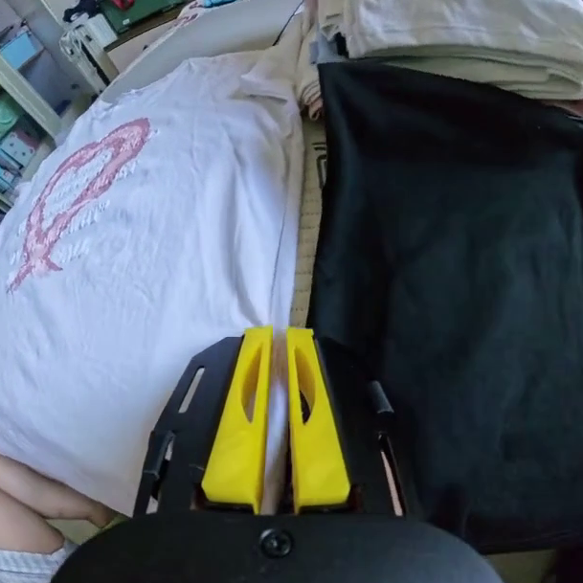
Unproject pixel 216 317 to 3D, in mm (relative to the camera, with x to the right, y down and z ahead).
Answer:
(-109, 36, 384)

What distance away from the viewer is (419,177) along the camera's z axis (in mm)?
345

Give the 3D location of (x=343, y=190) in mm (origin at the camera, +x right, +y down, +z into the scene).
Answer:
(72, -144, 371)

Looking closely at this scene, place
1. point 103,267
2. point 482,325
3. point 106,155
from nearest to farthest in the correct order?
point 482,325 < point 103,267 < point 106,155

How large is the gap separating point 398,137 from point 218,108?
0.473 metres

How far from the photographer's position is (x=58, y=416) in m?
0.356

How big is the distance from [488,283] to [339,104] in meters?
0.331

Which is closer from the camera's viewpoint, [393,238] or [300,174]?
[393,238]

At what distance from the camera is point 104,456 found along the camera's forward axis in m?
0.320

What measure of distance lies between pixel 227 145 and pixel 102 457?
24.66 inches

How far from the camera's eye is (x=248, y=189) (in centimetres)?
46.8

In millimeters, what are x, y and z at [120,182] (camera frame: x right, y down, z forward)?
(-410, -282, 568)

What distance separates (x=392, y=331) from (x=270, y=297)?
17.3 cm

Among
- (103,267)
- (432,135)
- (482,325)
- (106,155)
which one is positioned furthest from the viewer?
(106,155)

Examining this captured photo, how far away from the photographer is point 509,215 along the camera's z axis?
11.88 inches

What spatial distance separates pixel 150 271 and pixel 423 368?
436mm

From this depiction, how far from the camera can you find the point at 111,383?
364mm

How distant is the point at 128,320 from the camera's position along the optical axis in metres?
0.403

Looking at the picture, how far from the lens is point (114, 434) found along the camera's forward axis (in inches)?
13.02

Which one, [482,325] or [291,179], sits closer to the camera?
[482,325]

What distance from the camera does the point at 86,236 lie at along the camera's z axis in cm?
51.5

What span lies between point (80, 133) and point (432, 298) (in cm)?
134.6
